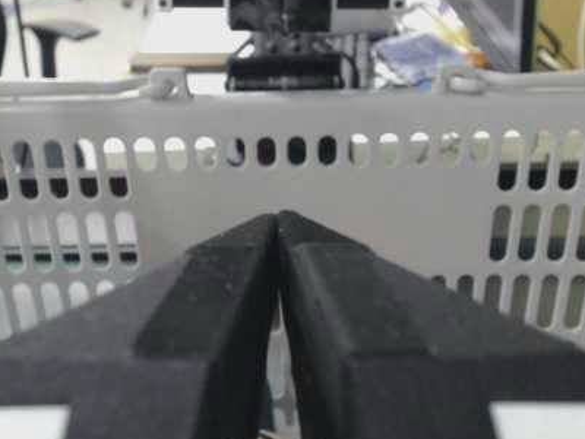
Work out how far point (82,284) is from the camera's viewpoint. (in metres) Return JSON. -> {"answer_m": 0.449}
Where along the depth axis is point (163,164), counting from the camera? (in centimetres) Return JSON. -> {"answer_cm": 42.5}
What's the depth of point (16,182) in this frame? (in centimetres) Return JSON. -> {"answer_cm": 43.1}
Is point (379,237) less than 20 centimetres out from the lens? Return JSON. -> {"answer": false}
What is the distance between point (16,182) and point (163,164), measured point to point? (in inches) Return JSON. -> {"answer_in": 2.7}
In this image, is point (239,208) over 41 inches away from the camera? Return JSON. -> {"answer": false}
